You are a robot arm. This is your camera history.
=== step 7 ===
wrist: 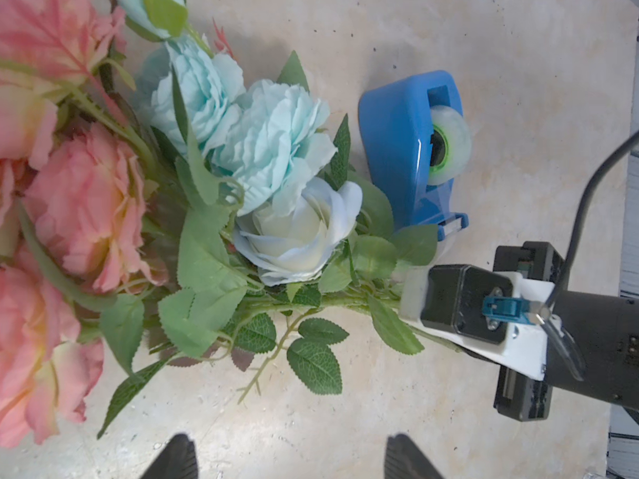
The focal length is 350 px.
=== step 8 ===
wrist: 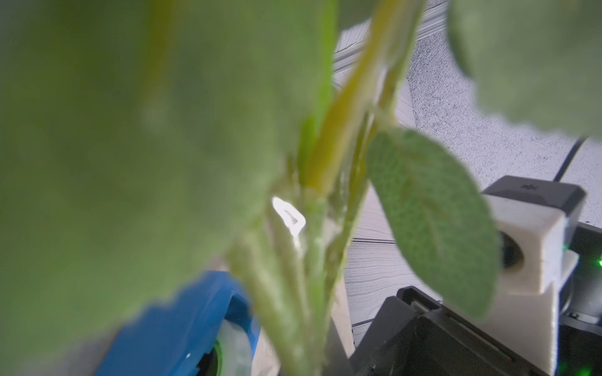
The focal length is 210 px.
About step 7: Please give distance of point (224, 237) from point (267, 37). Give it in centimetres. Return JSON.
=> {"answer_cm": 14.5}
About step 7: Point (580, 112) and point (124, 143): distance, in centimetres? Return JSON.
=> {"answer_cm": 56.8}
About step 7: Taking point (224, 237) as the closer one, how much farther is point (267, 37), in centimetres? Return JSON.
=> {"answer_cm": 7.8}
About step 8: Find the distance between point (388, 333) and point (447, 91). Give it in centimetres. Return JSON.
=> {"answer_cm": 51.4}
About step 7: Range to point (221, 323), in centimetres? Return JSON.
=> {"answer_cm": 14.9}
